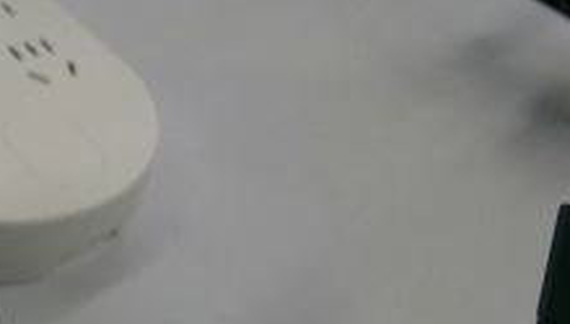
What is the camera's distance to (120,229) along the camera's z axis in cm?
18.3

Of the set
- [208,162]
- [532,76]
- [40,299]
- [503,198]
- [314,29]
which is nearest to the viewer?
[40,299]

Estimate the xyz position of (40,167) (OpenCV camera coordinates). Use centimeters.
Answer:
(-6.9, 0.1, 15.0)

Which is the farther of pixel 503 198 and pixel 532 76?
pixel 532 76

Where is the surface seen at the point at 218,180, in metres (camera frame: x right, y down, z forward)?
(-0.027, 0.007, 0.221)

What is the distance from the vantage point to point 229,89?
270mm

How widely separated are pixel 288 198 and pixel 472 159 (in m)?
0.129

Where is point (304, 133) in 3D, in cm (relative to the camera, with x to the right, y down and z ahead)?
(0.8, -1.3, 26.8)

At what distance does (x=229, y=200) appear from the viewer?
0.705 ft

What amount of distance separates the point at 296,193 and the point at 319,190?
13 mm

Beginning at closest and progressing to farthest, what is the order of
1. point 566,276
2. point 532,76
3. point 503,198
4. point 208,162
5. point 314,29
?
point 566,276 → point 208,162 → point 503,198 → point 314,29 → point 532,76

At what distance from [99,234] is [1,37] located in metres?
0.079

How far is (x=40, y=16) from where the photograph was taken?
20.2 centimetres

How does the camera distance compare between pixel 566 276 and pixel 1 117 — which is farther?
pixel 1 117

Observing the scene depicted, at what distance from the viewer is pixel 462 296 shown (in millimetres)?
231

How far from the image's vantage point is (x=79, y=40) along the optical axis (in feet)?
0.660

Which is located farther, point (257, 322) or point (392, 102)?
point (392, 102)

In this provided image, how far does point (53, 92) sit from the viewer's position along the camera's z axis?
0.175 meters

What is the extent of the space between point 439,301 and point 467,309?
0.51 inches

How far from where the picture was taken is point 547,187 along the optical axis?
1.070ft

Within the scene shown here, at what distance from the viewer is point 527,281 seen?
0.841ft

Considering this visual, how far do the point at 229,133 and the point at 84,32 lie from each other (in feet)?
0.243

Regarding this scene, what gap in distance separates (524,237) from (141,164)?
0.196 meters
